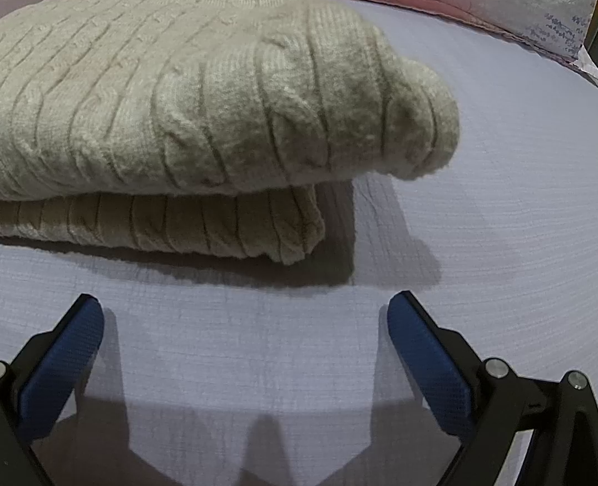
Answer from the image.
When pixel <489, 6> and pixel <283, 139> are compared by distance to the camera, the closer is pixel <283, 139>.
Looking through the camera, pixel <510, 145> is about 17.9cm away.
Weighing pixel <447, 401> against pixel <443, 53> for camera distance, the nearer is pixel <447, 401>.
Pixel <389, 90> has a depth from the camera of 7.0cm.
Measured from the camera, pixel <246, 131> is 7.4cm away.
